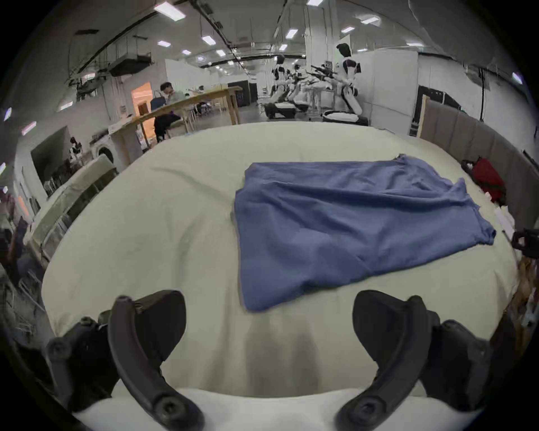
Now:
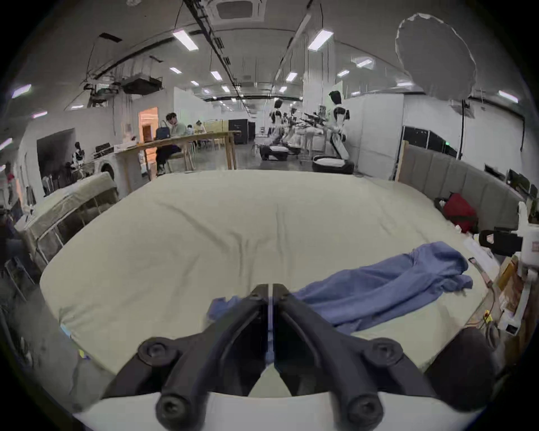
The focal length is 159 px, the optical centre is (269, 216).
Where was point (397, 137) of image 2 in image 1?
[413, 94]
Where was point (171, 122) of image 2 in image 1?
[166, 91]
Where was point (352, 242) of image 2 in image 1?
hidden
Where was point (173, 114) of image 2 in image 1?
[168, 84]
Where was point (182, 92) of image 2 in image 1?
[175, 63]
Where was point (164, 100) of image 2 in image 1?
[156, 74]
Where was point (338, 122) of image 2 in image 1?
[349, 75]
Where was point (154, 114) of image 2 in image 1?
[148, 90]
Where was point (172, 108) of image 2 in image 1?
[165, 79]
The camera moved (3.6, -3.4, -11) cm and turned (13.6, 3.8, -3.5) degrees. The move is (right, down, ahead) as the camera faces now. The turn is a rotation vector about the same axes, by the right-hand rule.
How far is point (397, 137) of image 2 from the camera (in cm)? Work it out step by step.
In image 1: (413, 94)
Lens distortion: too large to triangulate
Estimated depth ≈ 189.9 cm
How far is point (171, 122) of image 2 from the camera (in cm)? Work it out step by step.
In image 1: (166, 91)
Lens distortion: too large to triangulate
Estimated depth ≈ 232.5 cm
